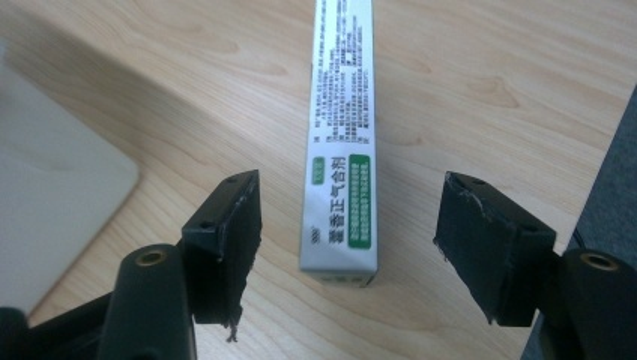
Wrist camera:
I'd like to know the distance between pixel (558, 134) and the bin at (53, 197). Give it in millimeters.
315 mm
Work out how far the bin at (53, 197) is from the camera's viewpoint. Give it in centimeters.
17.4 cm
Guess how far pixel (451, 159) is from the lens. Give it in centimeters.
22.3 cm
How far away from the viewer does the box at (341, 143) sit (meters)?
0.128 m
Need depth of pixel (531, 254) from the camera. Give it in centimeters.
6.9 cm
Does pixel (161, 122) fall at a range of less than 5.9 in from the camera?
no
